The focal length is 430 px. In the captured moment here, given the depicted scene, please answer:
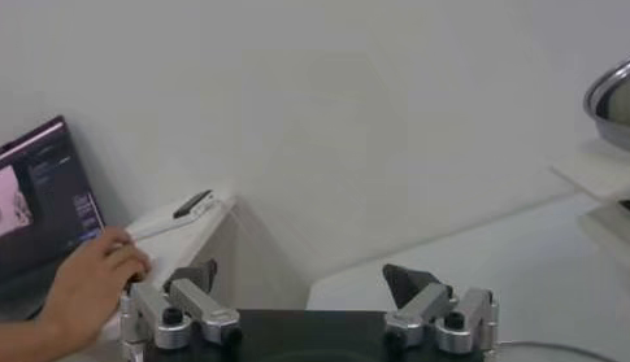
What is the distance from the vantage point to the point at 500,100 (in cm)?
63.1

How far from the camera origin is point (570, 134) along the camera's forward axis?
63.7 centimetres

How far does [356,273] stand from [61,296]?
1.451 ft

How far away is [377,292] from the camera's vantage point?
2.135ft

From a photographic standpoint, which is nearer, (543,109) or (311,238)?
(543,109)

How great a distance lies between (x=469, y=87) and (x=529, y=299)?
0.971ft

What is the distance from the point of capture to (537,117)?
63.4cm

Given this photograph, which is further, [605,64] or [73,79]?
[73,79]

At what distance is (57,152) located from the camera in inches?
28.43

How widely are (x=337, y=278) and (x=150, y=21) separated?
1.694ft

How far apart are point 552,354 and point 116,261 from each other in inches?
18.33

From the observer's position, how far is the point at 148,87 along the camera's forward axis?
686mm

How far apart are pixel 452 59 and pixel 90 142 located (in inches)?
24.37

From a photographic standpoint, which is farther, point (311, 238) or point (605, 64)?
point (311, 238)

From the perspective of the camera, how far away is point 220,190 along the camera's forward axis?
73.5cm

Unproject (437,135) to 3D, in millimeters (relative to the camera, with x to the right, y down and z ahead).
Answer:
(184, -69, 659)

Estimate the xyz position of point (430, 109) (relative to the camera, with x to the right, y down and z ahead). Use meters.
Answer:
(0.171, -0.107, 0.646)

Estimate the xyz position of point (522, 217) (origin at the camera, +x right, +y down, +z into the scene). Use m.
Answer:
(0.311, 0.054, 0.664)

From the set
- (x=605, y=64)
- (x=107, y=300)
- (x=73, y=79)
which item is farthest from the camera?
(x=73, y=79)

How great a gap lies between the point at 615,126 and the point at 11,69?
85.7 centimetres

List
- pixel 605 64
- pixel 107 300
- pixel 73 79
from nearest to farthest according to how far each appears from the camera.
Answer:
pixel 107 300 < pixel 605 64 < pixel 73 79

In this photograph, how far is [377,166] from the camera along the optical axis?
687 millimetres

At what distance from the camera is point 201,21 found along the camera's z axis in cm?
63.9
